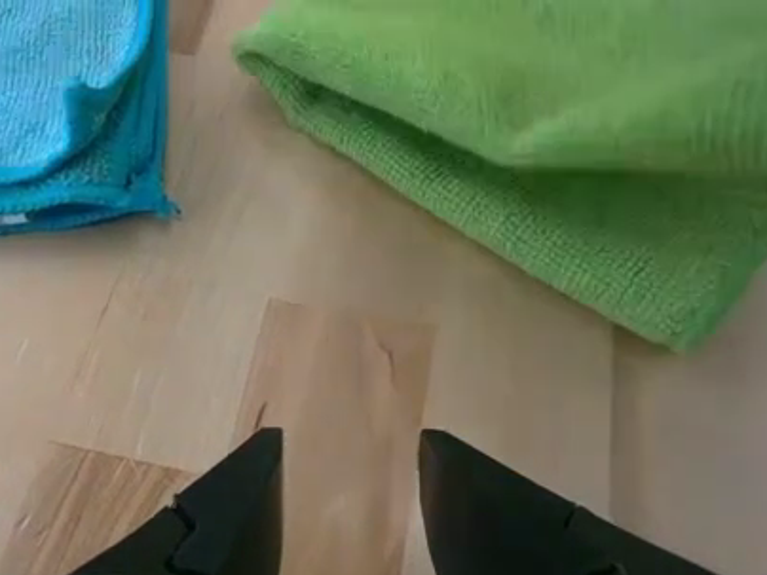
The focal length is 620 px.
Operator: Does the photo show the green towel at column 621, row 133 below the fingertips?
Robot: no
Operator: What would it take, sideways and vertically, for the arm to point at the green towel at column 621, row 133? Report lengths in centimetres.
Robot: right: 5.4 cm, up: 5.4 cm
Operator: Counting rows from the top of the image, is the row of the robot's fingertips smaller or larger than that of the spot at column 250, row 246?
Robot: larger
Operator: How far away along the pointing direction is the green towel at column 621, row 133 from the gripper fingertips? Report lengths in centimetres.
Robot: approx. 3.2 cm
